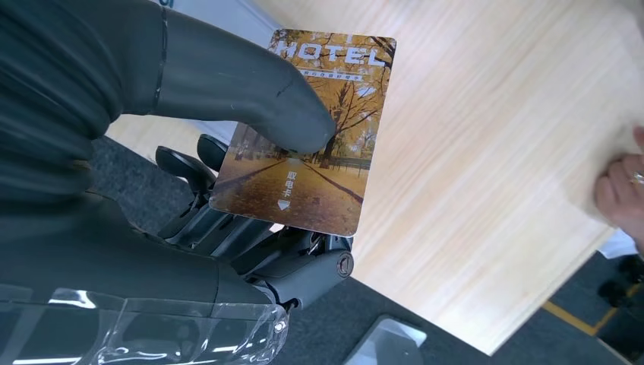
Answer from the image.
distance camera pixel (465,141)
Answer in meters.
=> roughly 0.301 meters
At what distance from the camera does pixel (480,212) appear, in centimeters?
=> roughly 33.7 centimeters
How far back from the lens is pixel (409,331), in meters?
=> roughly 1.414 meters
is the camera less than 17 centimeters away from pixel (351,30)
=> no
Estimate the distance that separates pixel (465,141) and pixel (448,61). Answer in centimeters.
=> roughly 7.5 centimeters
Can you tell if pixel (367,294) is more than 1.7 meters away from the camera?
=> no
